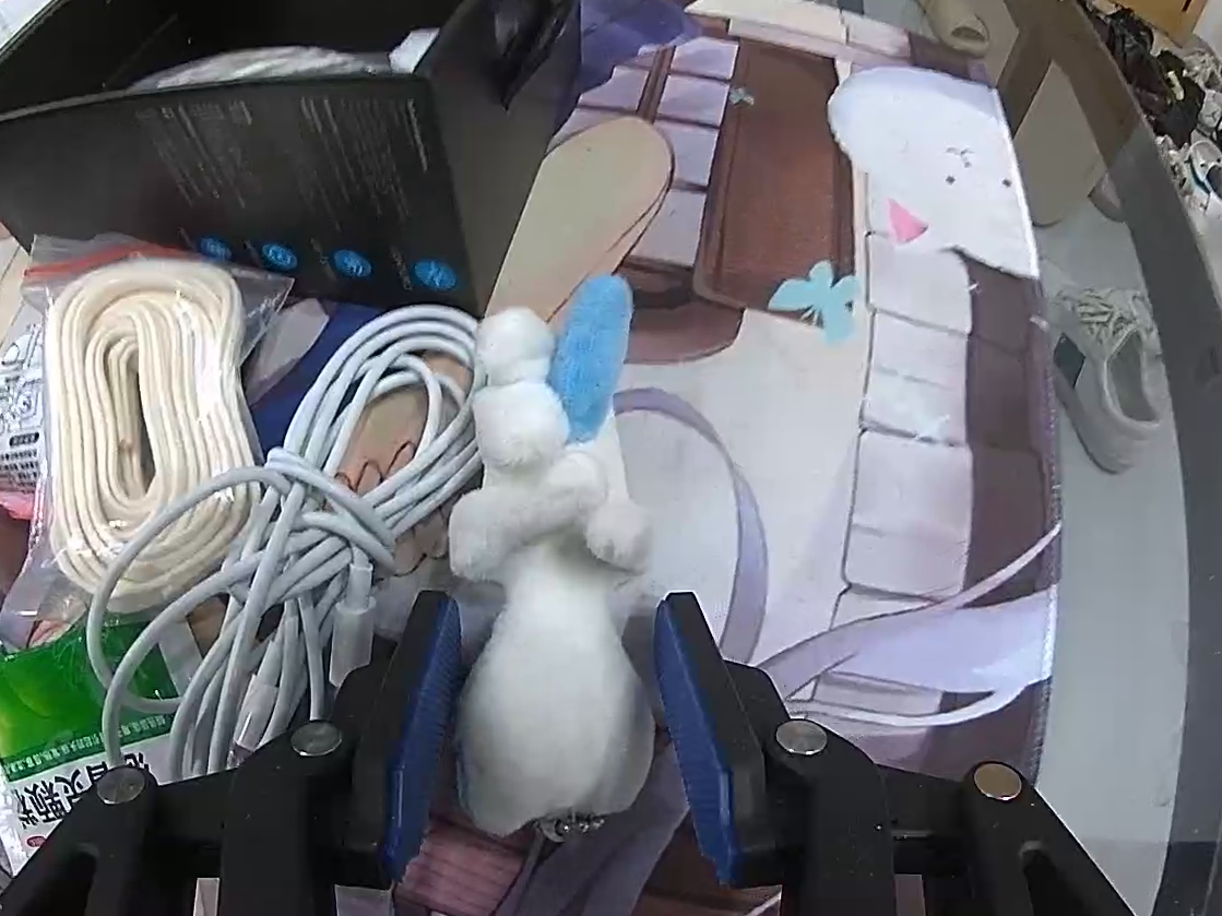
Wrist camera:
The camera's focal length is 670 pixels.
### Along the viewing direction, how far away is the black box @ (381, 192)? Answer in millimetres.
~125 millimetres

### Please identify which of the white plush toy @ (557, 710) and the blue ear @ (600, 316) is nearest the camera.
the white plush toy

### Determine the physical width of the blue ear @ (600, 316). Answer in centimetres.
~1.3 centimetres

